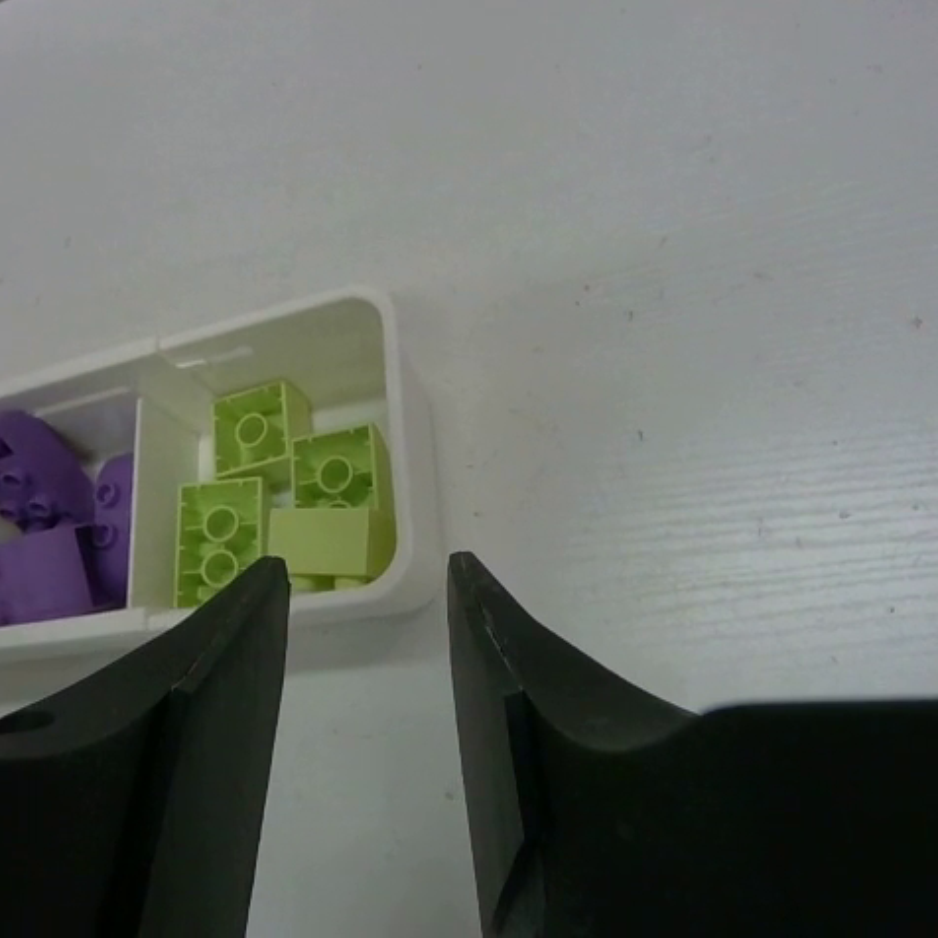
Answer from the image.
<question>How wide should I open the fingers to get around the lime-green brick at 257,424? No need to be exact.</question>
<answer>4 cm</answer>
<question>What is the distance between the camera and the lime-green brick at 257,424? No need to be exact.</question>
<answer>28 cm</answer>
